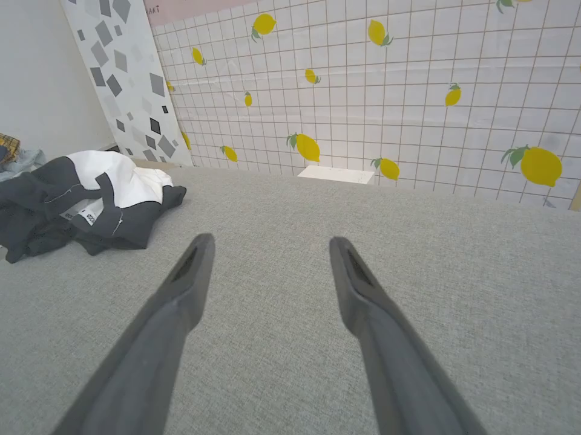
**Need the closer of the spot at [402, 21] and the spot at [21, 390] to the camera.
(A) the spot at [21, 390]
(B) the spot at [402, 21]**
(A) the spot at [21, 390]

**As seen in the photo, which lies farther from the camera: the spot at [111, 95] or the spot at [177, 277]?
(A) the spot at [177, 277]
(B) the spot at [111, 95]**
(B) the spot at [111, 95]

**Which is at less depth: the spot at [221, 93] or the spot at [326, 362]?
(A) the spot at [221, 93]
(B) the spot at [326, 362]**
(B) the spot at [326, 362]

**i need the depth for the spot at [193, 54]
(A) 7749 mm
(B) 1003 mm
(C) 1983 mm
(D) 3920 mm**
(B) 1003 mm

